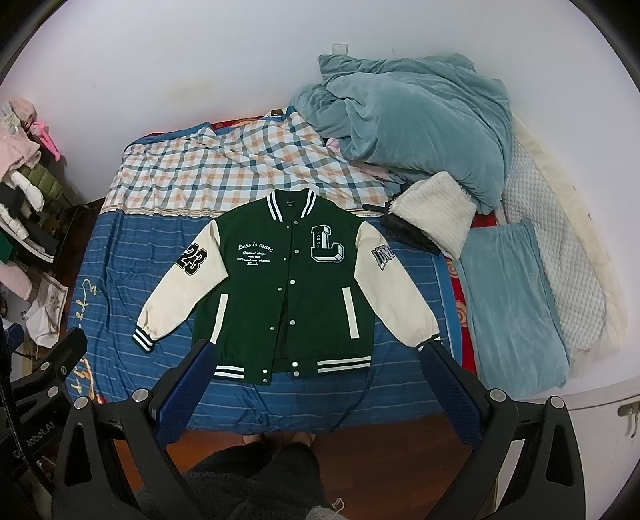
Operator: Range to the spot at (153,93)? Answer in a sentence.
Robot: The camera is 33.5 inches from the spot at (153,93).
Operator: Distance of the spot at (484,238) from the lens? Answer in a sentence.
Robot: Its depth is about 31.0 inches.
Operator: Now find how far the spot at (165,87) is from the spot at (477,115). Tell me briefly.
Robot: Somewhere around 58.3 inches.
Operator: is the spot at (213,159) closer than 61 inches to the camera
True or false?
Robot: true
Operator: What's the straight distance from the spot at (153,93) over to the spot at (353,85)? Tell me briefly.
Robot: Looks like 41.9 inches.
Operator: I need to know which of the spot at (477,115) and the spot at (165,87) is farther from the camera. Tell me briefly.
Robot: Looks like the spot at (165,87).
